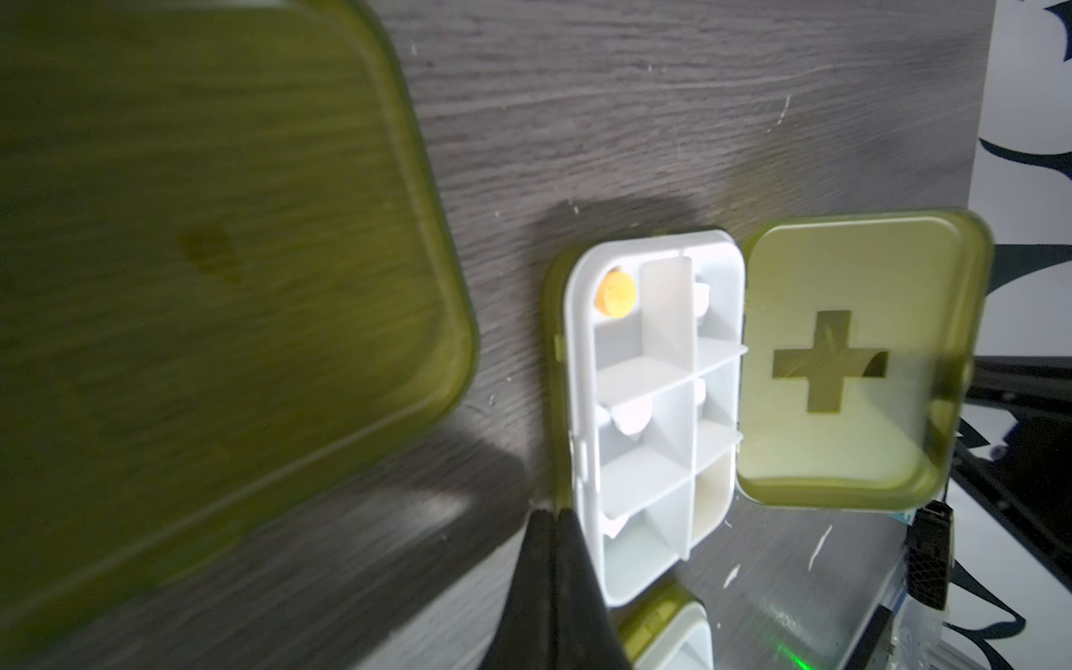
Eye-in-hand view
Tell me the distance between the camera and the white tray at (653, 482).
1. 44 mm
2. 202 mm
3. 94 mm
Answer: 3.
Whats the length of the white tray at (653, 482)
1. 148 mm
2. 418 mm
3. 249 mm
4. 89 mm
Answer: 4.
